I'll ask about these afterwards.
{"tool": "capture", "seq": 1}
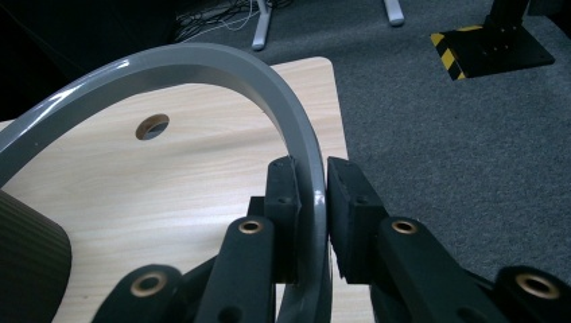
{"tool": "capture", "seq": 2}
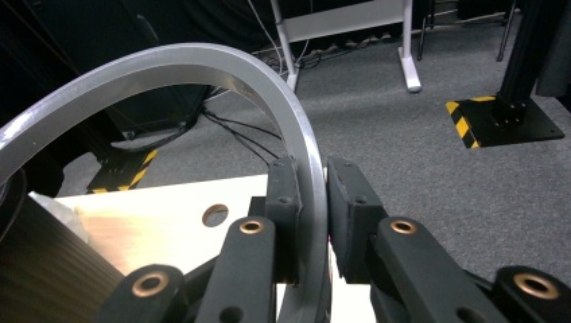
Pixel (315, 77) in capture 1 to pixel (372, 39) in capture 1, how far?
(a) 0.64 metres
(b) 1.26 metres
b
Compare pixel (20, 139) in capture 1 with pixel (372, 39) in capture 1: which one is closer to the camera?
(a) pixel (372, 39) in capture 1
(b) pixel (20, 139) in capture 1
b
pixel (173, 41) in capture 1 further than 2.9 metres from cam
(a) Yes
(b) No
b
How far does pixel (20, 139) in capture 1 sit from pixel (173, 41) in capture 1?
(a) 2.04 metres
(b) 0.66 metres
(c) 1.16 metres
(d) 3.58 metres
a
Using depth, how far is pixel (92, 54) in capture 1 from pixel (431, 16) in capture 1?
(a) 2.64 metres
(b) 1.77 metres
b
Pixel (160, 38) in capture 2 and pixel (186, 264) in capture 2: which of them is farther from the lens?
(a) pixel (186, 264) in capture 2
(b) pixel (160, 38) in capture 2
b
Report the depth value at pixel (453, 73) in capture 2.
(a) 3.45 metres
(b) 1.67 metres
b
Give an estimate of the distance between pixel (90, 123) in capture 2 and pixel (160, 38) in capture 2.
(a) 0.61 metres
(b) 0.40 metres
a
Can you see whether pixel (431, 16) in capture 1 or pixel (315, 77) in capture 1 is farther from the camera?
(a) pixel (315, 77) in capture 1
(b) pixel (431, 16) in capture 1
b
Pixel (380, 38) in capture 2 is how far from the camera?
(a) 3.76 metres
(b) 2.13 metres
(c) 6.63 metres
b
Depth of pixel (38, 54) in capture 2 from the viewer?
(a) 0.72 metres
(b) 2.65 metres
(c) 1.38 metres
c
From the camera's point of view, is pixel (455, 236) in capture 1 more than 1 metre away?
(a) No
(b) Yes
a
